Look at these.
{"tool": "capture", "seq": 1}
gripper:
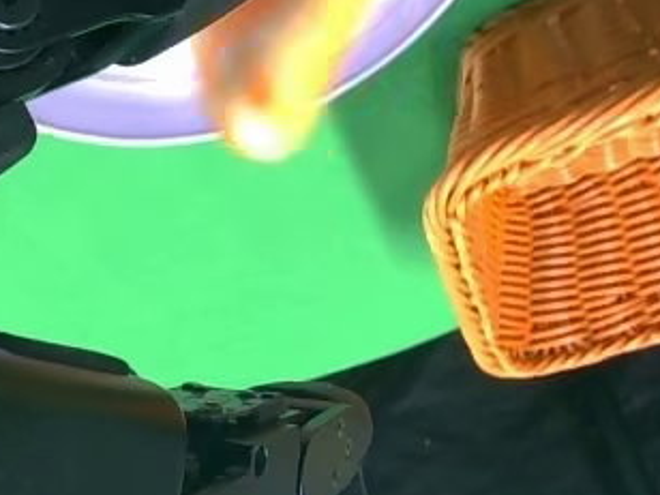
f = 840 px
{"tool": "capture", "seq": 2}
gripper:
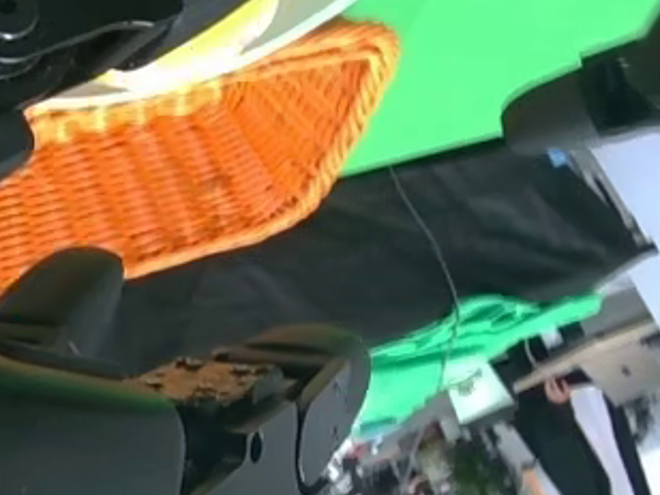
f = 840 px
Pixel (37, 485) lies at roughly 6 cm from the camera.
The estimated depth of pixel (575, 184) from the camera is 91 cm.
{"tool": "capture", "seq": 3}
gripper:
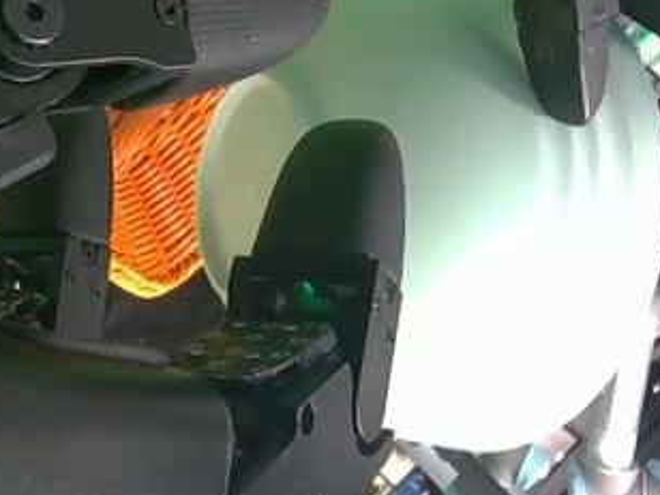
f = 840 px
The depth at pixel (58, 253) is 15 cm.
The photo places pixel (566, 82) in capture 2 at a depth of 25 cm.
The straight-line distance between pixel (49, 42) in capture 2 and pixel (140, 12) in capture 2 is 1 cm.
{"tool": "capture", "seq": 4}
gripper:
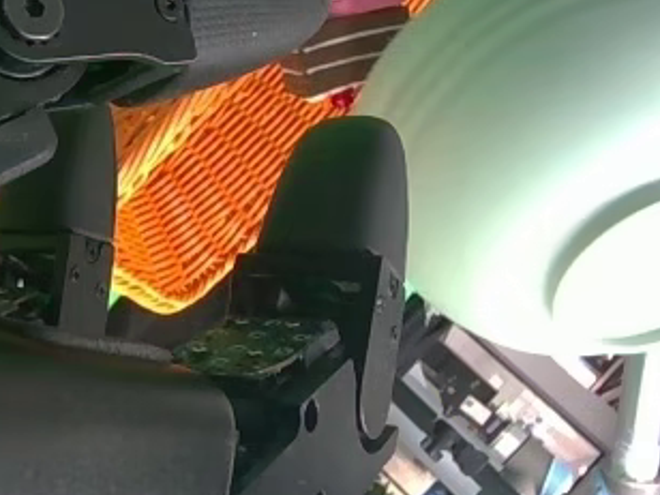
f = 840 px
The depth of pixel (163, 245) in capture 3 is 47 cm.
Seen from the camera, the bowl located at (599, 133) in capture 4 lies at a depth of 32 cm.
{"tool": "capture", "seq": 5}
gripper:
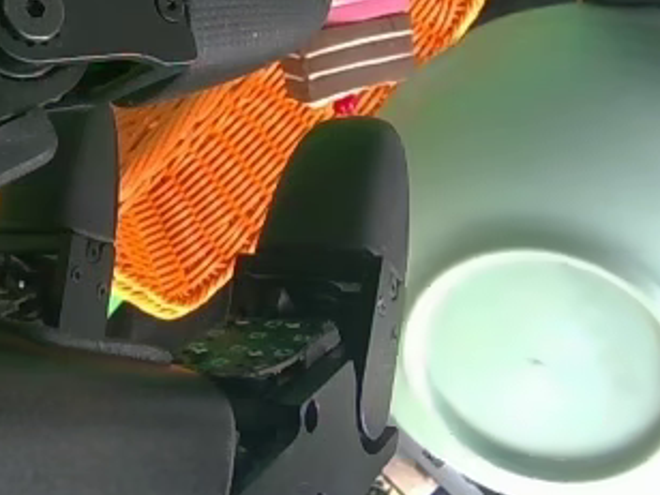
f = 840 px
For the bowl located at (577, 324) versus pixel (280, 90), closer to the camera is the bowl located at (577, 324).
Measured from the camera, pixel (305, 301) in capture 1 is 44 cm away.
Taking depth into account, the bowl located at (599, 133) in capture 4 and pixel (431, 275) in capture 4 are 10 cm apart.
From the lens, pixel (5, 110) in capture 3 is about 8 cm away.
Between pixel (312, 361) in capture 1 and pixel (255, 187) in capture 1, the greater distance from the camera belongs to pixel (312, 361) in capture 1.
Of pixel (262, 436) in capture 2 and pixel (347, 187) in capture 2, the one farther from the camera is pixel (347, 187) in capture 2.
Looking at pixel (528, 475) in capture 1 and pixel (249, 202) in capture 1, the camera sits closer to pixel (249, 202) in capture 1.
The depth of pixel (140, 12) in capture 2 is 8 cm.
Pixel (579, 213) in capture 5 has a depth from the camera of 25 cm.
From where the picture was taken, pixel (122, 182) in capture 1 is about 33 cm away.
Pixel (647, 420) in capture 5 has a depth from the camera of 28 cm.
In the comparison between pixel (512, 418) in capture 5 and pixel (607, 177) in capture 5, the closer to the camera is pixel (607, 177) in capture 5.
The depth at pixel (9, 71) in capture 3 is 8 cm.
